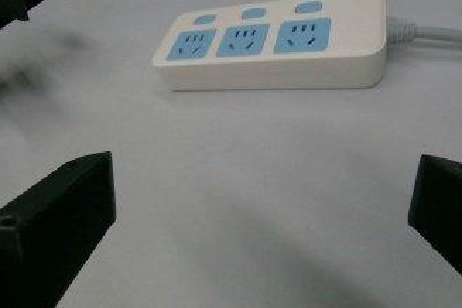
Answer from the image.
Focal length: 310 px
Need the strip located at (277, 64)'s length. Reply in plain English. It's 18.3cm long.
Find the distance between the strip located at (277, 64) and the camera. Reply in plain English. Somewhere near 19.6cm.
